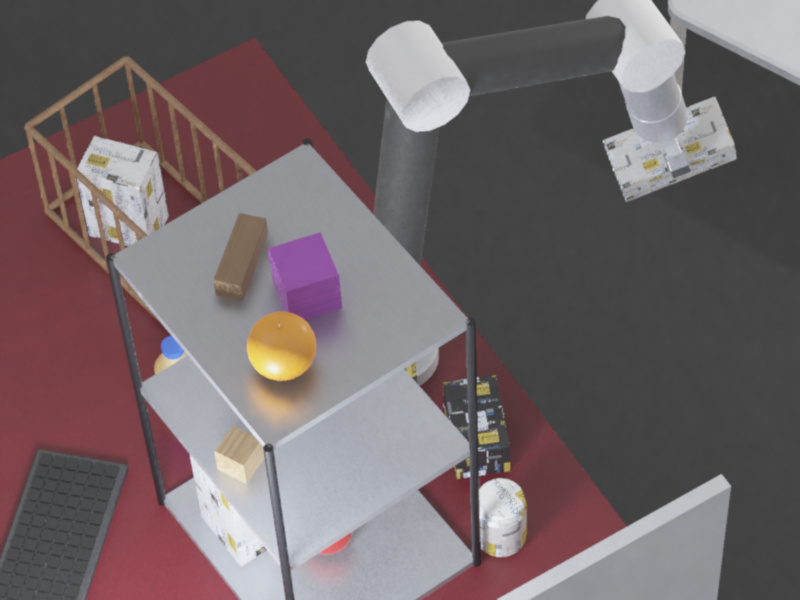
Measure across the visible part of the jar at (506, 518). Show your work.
Physical size ≈ 6.0 cm
Endpoints: (480, 518), (525, 518)
Size in the image = 525 - 480 = 45 px
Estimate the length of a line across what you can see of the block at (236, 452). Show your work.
Physical size ≈ 5.4 cm
Endpoints: (222, 442), (256, 467)
Size in the image = √((256 - 222)² + (467 - 442)²) = 42 px
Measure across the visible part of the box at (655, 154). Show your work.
Physical size ≈ 16.5 cm
Endpoints: (614, 171), (726, 127)
Size in the image = √((726 - 614)² + (171 - 127)²) = 120 px
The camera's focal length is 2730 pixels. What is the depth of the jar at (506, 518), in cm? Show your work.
Depth = focal length × physical size / size in the image = 2730 × 6.0 / 45 = 364.0 cm
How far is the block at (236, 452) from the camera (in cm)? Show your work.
Depth = focal length × physical size / size in the image = 2730 × 5.4 / 42 = 351.0 cm
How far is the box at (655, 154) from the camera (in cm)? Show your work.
Depth = focal length × physical size / size in the image = 2730 × 16.5 / 120 = 375.4 cm
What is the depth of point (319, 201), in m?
3.292
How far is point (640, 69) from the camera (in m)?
3.487
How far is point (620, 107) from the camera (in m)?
5.130
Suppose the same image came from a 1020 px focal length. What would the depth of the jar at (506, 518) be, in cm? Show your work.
Depth = focal length × physical size / size in the image = 1020 × 6.0 / 45 = 136.0 cm
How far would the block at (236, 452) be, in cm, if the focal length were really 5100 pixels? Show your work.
Depth = focal length × physical size / size in the image = 5100 × 5.4 / 42 = 655.7 cm
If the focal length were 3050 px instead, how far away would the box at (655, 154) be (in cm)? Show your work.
Depth = focal length × physical size / size in the image = 3050 × 16.5 / 120 = 419.4 cm
